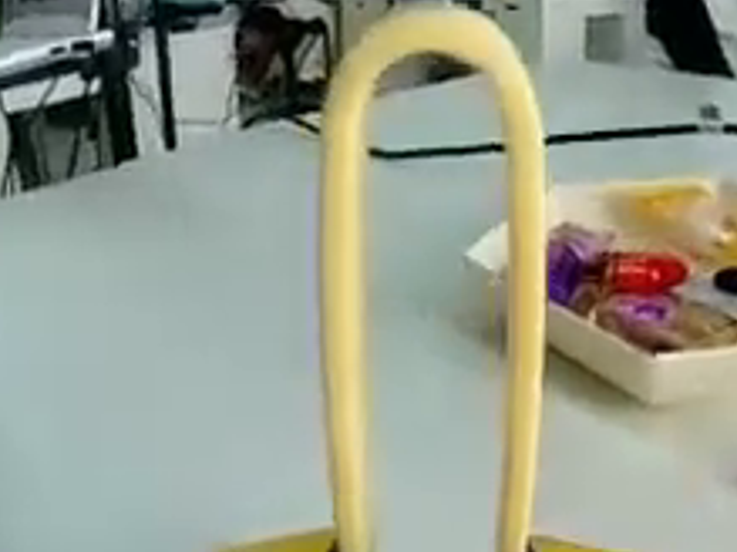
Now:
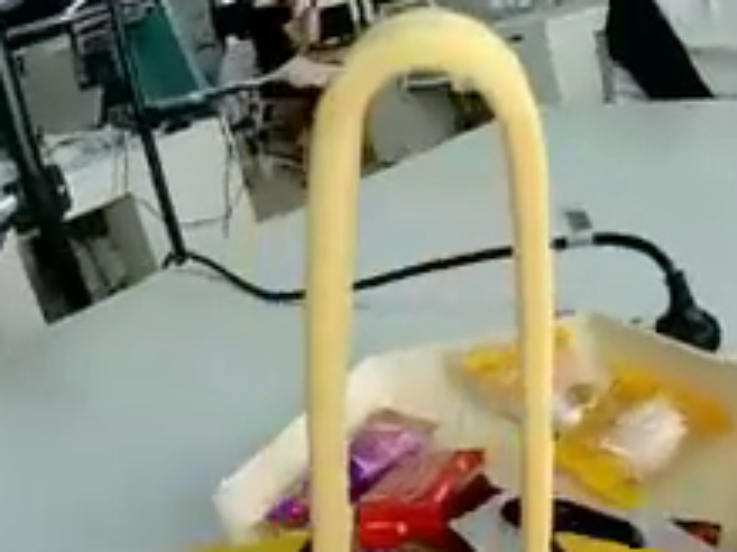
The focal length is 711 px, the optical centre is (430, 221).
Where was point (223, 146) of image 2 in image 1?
[228, 54]
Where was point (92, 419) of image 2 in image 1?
[228, 227]
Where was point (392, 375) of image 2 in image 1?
[567, 200]
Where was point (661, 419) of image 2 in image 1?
out of view
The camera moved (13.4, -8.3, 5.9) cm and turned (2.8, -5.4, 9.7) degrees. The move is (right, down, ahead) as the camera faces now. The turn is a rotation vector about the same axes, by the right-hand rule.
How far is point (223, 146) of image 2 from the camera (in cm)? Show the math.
In image 1: (228, 54)
Lens distortion: too large to triangulate
Depth by eye ≈ 206.8 cm
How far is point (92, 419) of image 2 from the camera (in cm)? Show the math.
In image 1: (228, 227)
Lens distortion: too large to triangulate
Depth by eye ≈ 41.4 cm
